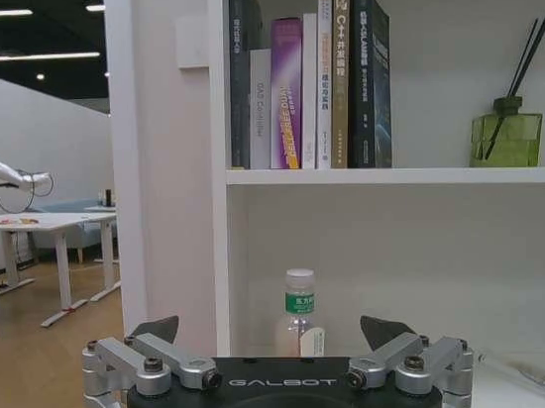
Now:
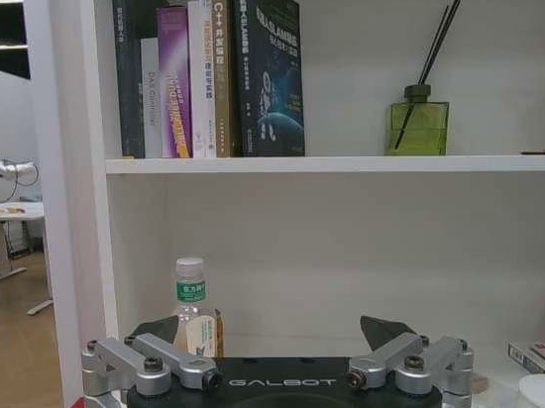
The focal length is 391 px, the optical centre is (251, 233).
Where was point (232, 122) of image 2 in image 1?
[348, 133]
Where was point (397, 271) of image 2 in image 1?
[479, 281]
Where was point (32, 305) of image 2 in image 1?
[45, 317]
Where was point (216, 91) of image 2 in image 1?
[334, 102]
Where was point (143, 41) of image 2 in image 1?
[252, 52]
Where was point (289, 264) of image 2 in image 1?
[370, 275]
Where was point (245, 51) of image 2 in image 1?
[364, 63]
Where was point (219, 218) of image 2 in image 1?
[299, 229]
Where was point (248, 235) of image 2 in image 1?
[328, 245]
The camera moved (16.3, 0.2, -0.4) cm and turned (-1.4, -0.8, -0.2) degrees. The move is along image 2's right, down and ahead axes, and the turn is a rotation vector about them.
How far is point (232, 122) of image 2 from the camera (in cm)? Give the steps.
Same point in image 1: (348, 133)
Lens distortion: small
Without the rotation = (348, 133) rotated by (1.4, 0.8, 0.2) degrees = (355, 123)
Parallax in x = 355 - 232 = 123 px
Pixels from centre = 355 - 251 = 104 px
Depth = (focal length × move right - pixels from centre × move ahead) / parallax = (391 × 16.3 - 104 × (-0.4)) / 123 = (6373.3 - (-41.6)) / 123 = 6414.9 / 123 = 52.2 cm
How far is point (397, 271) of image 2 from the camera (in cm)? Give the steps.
Same point in image 1: (479, 281)
Lens distortion: small
Without the rotation = (479, 281) rotated by (1.4, 0.8, 0.2) degrees = (486, 272)
Parallax in x = 486 - 397 = 89 px
Pixels from centre = 486 - 251 = 235 px
Depth = (focal length × move right - pixels from centre × move ahead) / parallax = (391 × 16.3 - 235 × (-0.4)) / 89 = (6373.3 - (-94)) / 89 = 6467.3 / 89 = 72.7 cm
